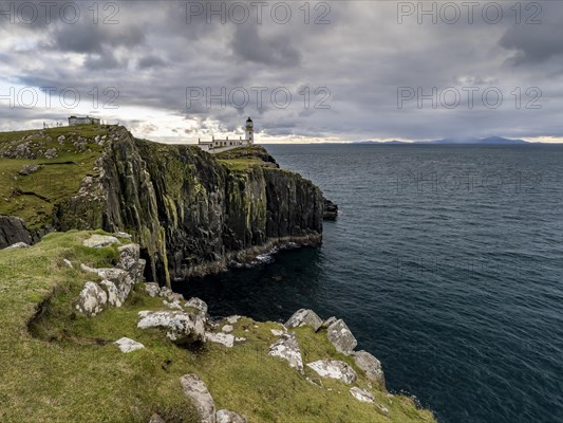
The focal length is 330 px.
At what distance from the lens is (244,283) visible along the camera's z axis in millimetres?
58702

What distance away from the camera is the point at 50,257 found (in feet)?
73.8

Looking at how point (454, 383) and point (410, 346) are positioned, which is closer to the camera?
point (454, 383)

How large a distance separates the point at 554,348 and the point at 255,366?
38643 mm

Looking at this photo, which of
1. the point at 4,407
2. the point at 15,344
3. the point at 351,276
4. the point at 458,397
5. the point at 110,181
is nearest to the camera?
the point at 4,407

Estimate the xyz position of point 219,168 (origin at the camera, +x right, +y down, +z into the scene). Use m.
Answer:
(-13.28, -9.12, 71.35)

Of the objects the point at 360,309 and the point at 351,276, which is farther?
the point at 351,276

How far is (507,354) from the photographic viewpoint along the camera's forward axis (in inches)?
1467

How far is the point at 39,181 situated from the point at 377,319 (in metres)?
49.6

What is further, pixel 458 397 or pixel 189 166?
pixel 189 166

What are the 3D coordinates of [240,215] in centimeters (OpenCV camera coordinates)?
(-887, 83, 7211)

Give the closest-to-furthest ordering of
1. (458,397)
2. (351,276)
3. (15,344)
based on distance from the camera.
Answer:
1. (15,344)
2. (458,397)
3. (351,276)

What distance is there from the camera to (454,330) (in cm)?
4206

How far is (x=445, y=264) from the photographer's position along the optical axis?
62.1 meters

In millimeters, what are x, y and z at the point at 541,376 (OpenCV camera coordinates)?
(27006, 17187, 33844)

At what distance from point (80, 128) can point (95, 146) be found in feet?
39.9

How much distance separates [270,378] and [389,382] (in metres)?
20.4

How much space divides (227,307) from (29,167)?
115 ft

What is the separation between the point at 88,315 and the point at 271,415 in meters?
11.8

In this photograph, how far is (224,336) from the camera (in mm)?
23633

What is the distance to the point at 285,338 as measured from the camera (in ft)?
83.9

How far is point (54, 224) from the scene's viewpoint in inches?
1508

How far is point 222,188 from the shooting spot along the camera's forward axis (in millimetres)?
70766
